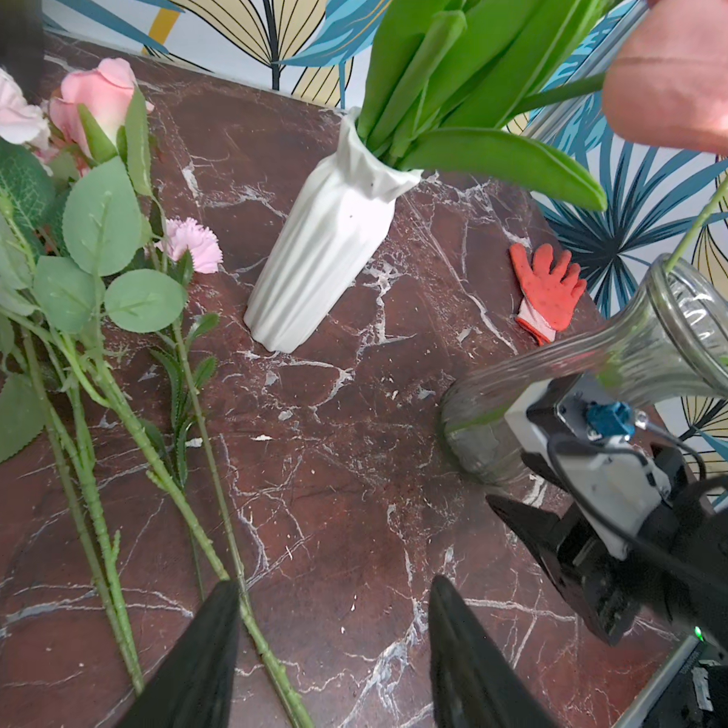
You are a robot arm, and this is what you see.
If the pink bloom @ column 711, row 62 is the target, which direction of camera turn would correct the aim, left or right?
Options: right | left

right

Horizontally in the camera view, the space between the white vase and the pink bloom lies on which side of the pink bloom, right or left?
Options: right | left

left

